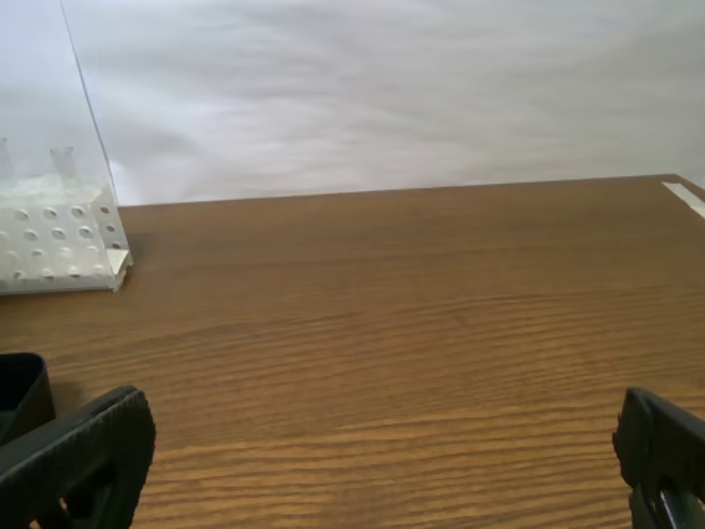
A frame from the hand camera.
Query: Where in the image do you see the white rack, and how far from the camera (in centimeters)?
Result: column 16, row 234, 42.1 centimeters
Query: So how far is the spot at column 25, row 369 from the spot at column 378, row 199, in centimeters? Digits only.
Result: 41.6
